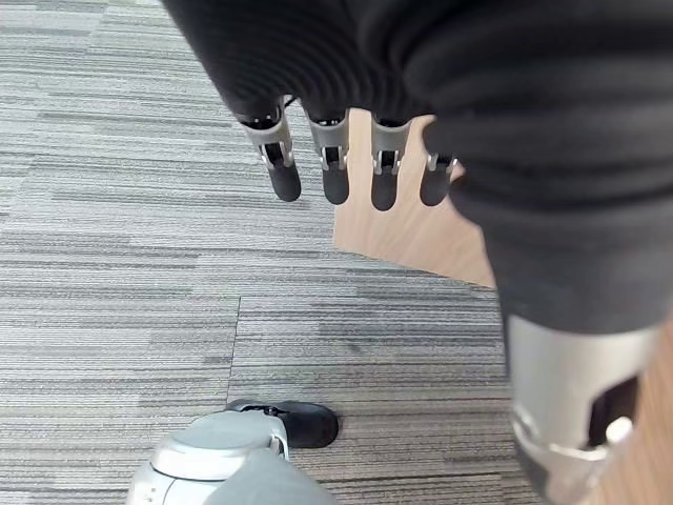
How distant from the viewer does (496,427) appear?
52.9 centimetres

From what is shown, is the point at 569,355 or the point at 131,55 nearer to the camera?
the point at 569,355

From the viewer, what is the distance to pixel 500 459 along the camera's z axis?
0.517 m

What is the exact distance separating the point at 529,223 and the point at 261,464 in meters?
0.212

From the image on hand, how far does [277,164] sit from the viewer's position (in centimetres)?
14.4

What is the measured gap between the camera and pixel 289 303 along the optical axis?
57.9 centimetres

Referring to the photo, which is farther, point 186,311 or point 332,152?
point 186,311

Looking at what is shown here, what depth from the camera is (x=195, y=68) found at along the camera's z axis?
826 millimetres

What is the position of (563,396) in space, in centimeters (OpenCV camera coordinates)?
(4.4, 2.5, 6.6)

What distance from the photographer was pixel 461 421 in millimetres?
529

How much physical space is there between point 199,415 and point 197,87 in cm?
73.0

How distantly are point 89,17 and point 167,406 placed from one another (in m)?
1.080

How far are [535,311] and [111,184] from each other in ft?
2.548

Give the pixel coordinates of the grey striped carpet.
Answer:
[127,264]

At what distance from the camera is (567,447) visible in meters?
0.072

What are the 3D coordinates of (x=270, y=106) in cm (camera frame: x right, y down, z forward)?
(-2.0, -4.5, 9.0)

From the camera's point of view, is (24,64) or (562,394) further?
(24,64)

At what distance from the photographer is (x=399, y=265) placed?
0.634 metres
